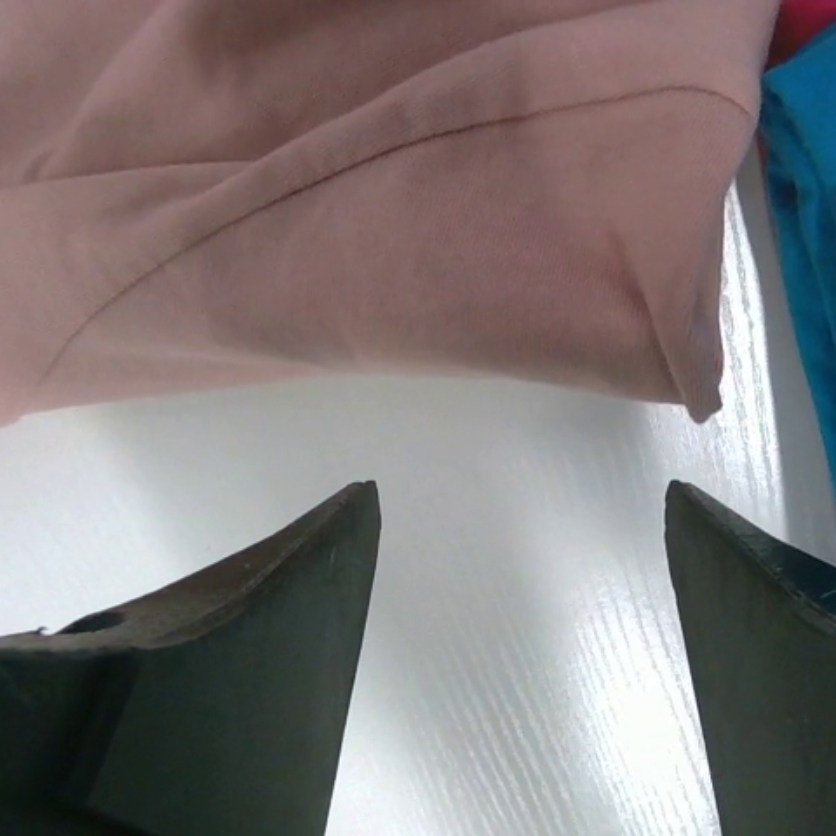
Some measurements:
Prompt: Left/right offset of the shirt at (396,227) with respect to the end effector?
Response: Left: 2.4 cm.

